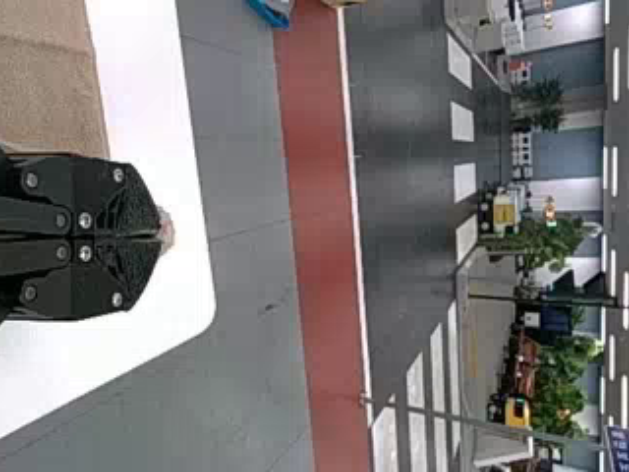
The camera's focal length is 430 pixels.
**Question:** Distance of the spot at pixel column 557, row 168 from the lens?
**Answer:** 13.96 m

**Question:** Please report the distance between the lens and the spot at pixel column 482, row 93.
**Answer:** 8.76 m

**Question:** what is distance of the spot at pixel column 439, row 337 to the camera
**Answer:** 5.39 m

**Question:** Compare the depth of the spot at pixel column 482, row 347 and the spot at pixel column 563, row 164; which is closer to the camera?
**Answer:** the spot at pixel column 482, row 347

